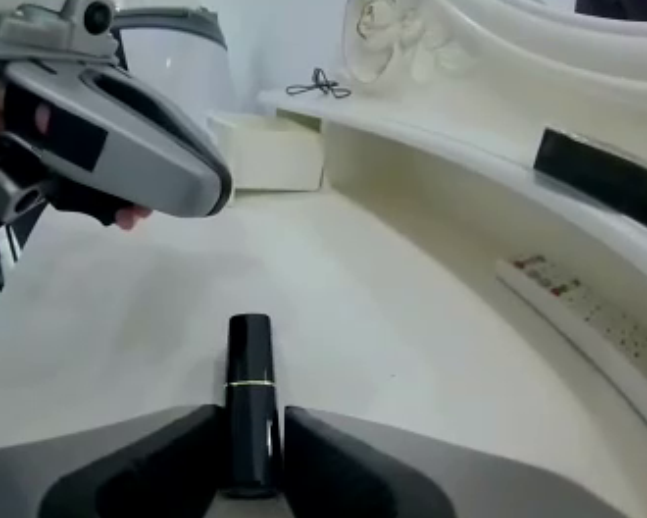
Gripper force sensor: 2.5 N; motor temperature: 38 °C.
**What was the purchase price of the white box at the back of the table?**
The price of the white box cannot be determined from the photo.

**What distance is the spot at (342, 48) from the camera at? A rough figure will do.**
387 millimeters

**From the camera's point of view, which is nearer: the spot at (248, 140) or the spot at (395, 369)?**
the spot at (395, 369)

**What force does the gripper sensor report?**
The gripper force sensor reports 2.5 N.

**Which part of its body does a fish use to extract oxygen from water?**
A fish uses its gills to extract oxygen from water.

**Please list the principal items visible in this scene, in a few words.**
Black tube, grippers, white table, white box, black cord.

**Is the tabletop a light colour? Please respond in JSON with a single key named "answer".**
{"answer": "yes"}

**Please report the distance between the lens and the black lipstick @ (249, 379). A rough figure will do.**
117 millimeters

